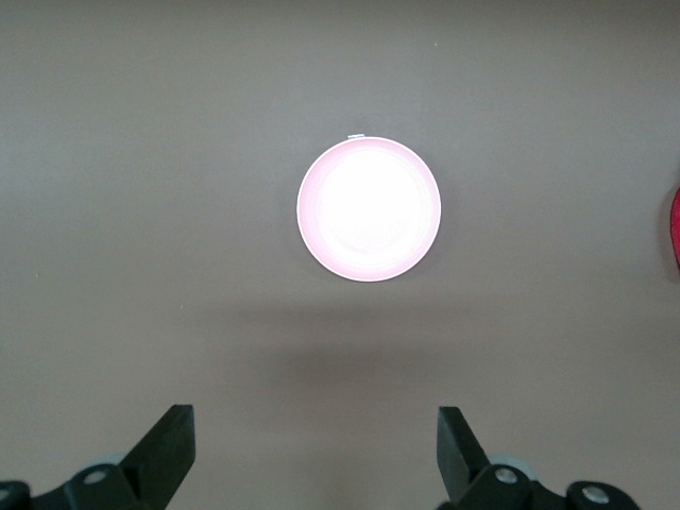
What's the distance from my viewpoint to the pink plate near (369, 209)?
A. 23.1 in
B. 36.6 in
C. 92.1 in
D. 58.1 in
A
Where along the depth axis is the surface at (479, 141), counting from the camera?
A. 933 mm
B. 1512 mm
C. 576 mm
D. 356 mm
C
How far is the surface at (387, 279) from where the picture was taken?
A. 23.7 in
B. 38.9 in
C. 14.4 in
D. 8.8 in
A
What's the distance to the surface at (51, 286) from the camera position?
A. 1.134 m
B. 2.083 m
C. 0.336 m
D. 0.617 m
D
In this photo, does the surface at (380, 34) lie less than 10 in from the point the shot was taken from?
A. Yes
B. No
B
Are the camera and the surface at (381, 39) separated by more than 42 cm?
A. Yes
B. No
A
